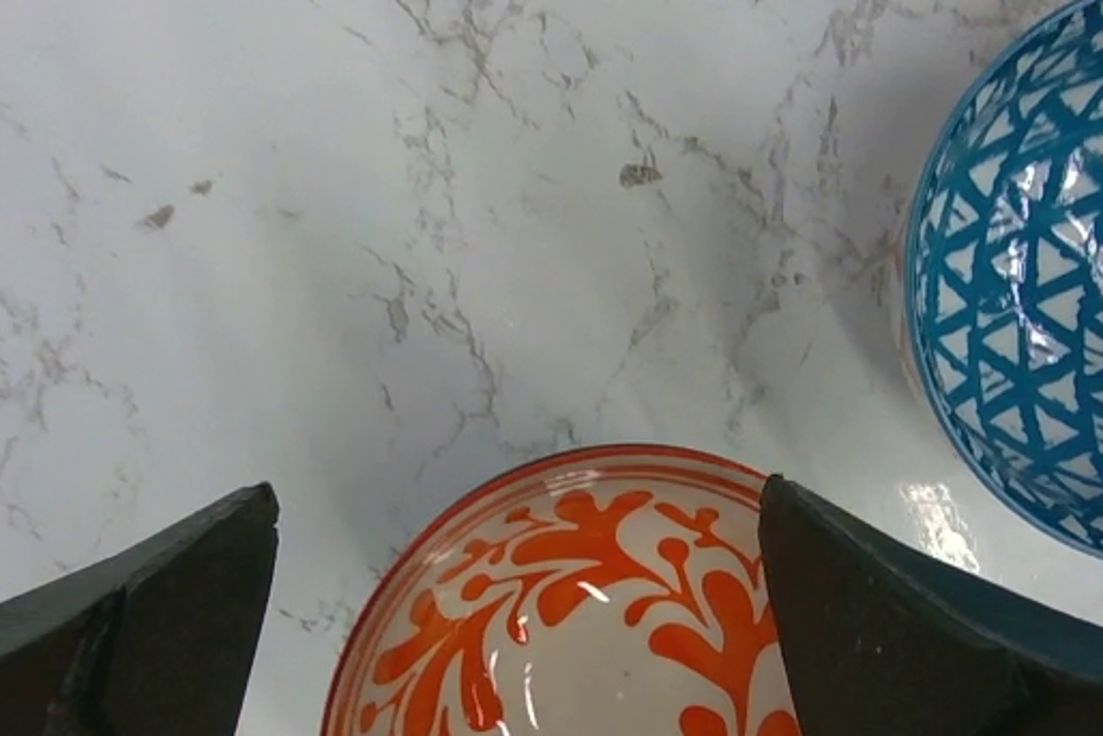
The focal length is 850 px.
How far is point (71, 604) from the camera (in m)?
0.092
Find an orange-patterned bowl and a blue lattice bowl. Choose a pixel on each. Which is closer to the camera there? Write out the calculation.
Orange-patterned bowl: pixel (563, 728), depth ≈ 18.7 cm
Blue lattice bowl: pixel (1054, 217), depth ≈ 20.7 cm
Compare the depths: 18.7 < 20.7
Closer to the camera: orange-patterned bowl
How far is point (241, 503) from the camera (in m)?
0.134
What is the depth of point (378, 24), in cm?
21.7
